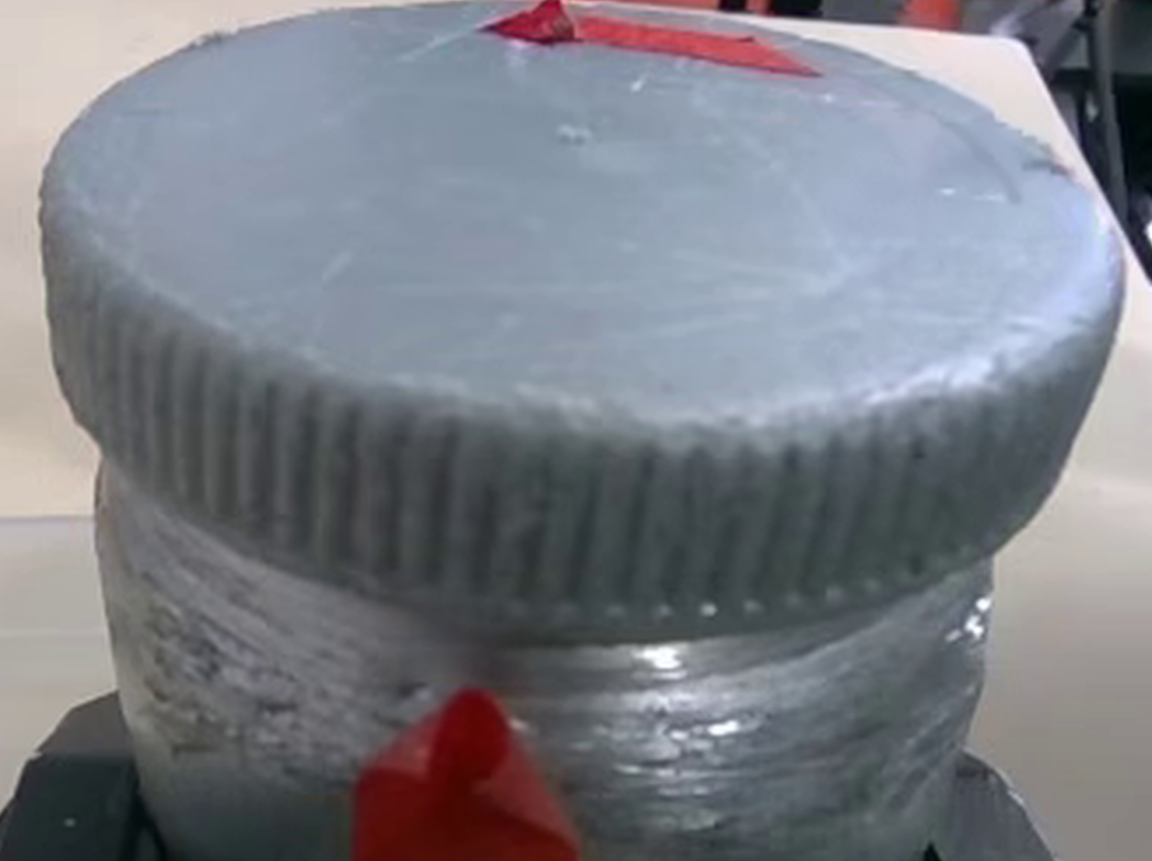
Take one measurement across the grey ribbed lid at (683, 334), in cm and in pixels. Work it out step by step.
Real span ≈ 4.6 cm
Edge pixels: (42, 255), (1095, 386)
Span in the image = sqrt((1095 - 42)^2 + (386 - 255)^2) = 1061 px
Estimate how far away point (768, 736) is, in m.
0.058
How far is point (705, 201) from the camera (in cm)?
6.4
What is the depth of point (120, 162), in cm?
6.5
